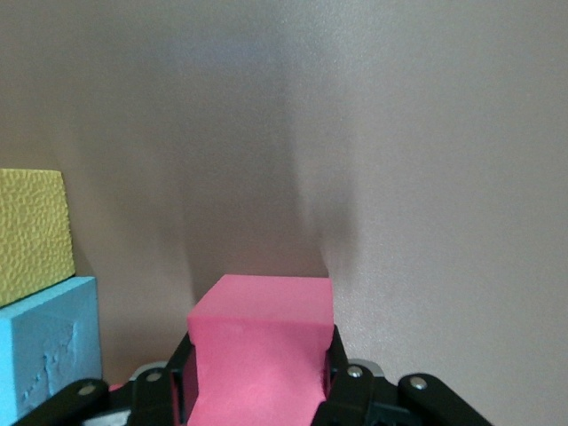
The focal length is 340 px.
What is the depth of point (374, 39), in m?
0.179
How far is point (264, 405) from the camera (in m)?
0.139
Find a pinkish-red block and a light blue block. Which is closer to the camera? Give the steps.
Pinkish-red block: pixel (262, 337), depth ≈ 13.5 cm
Light blue block: pixel (49, 347), depth ≈ 15.8 cm
Depths: 13.5 < 15.8
Answer: pinkish-red block
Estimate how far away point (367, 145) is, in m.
0.184
